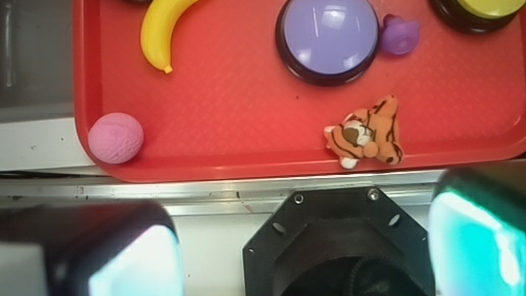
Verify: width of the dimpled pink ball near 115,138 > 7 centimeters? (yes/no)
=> No
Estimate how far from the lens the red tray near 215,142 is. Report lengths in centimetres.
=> 29.1 centimeters
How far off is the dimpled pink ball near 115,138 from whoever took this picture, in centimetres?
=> 25.9 centimeters
